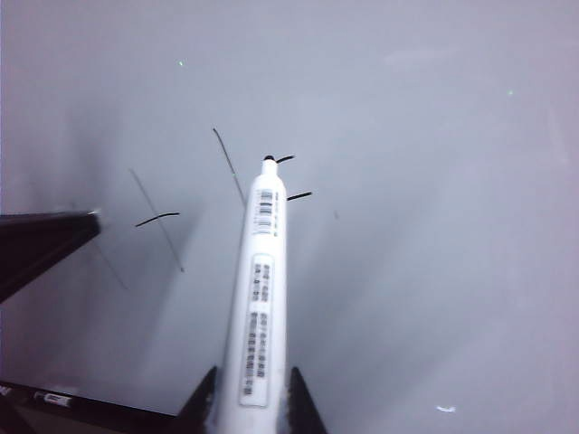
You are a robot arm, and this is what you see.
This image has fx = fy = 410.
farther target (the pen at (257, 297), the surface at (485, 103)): the surface at (485, 103)
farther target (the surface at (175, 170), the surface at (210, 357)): the surface at (210, 357)
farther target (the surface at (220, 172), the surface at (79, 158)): the surface at (79, 158)
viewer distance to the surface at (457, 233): 26 centimeters
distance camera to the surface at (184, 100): 29 centimeters
